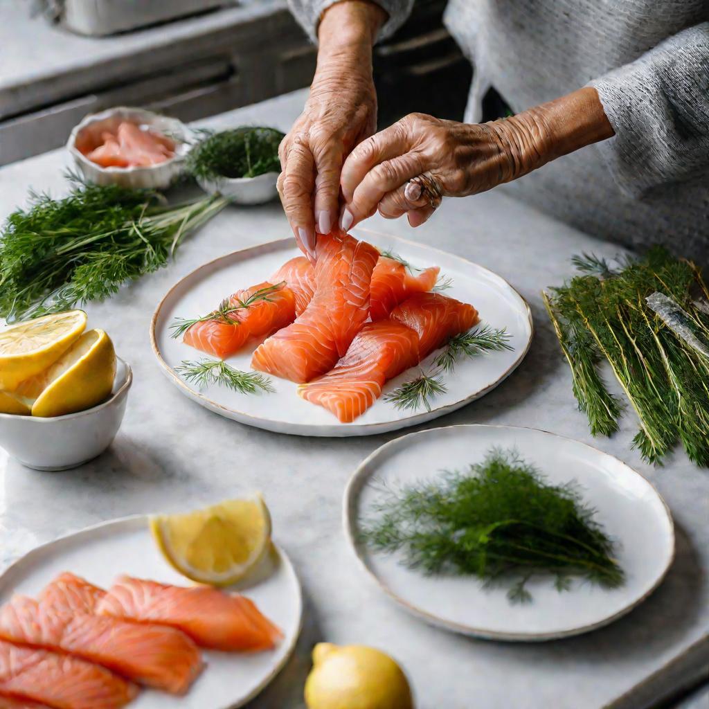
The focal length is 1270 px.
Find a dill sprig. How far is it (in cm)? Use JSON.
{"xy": [494, 527], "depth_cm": 76.9}
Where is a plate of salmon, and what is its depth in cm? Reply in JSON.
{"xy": [341, 334], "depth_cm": 95.7}
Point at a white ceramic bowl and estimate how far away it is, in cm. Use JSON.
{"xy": [130, 173], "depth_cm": 114.8}
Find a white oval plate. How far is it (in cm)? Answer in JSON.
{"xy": [286, 394], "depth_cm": 92.2}
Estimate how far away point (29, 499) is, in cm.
84.7
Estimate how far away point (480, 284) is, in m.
1.047
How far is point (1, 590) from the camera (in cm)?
75.7
